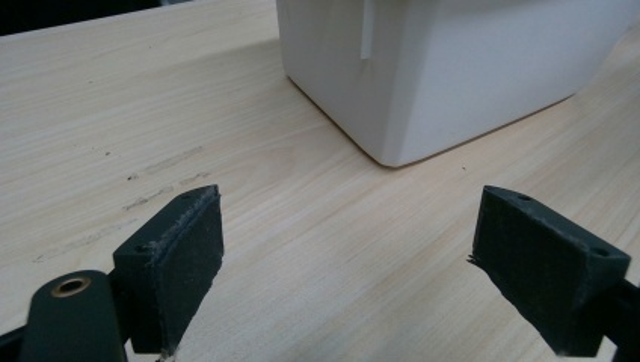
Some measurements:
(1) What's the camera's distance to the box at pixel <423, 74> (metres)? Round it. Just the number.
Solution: 0.17
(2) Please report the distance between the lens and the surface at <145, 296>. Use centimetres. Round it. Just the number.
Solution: 7
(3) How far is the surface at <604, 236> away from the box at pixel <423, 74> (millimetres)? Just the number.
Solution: 136
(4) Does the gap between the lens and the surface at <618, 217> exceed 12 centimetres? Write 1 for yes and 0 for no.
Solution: 1
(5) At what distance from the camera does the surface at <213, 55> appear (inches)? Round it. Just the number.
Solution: 13
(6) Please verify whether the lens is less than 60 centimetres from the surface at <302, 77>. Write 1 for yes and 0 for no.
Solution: 1
